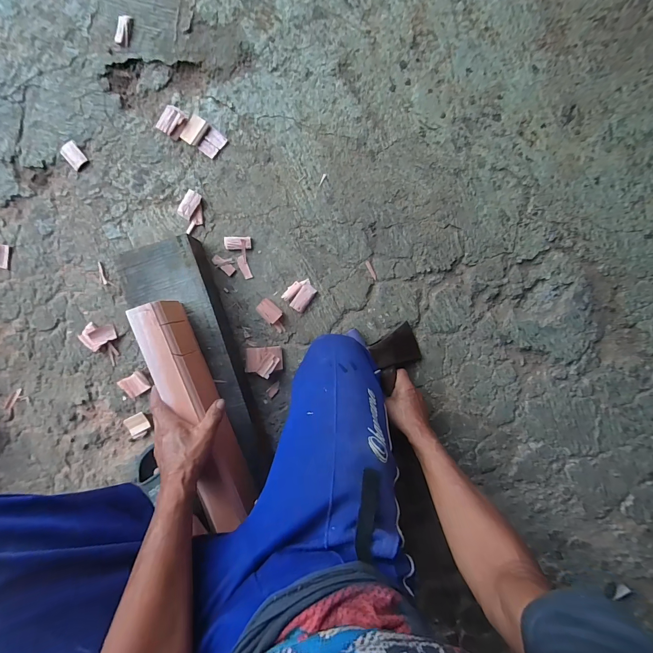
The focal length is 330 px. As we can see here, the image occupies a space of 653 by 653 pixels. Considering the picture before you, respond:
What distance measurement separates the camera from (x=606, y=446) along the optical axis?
697mm

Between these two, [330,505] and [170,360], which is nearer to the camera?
[330,505]

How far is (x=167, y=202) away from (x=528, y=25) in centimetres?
76.3

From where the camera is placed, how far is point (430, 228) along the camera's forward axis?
65.4 cm

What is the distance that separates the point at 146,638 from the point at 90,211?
70.6cm

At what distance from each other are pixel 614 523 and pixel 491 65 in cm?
97.2

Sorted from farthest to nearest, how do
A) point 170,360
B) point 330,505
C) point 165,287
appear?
point 165,287 → point 170,360 → point 330,505

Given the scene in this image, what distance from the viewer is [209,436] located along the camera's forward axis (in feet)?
1.62

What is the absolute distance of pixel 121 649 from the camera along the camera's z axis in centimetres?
30.5

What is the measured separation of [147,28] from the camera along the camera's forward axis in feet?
2.07

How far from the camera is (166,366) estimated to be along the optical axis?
0.51m

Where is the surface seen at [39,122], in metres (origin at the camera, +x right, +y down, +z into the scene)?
(-0.565, -0.401, 0.650)

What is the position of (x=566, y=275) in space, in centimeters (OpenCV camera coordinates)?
(47.8, -10.1, 65.8)

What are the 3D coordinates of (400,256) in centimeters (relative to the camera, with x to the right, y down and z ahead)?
(14.9, -14.0, 66.1)

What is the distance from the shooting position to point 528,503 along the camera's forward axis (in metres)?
0.71

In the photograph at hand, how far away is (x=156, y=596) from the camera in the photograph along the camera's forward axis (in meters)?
0.35

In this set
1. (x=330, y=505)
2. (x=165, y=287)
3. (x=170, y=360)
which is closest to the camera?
(x=330, y=505)

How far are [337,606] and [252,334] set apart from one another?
1.535 feet

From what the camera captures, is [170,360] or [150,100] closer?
[170,360]

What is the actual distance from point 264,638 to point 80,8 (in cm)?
104.1

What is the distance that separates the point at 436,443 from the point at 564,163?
586 millimetres

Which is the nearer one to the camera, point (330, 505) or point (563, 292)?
point (330, 505)

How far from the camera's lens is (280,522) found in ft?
1.42
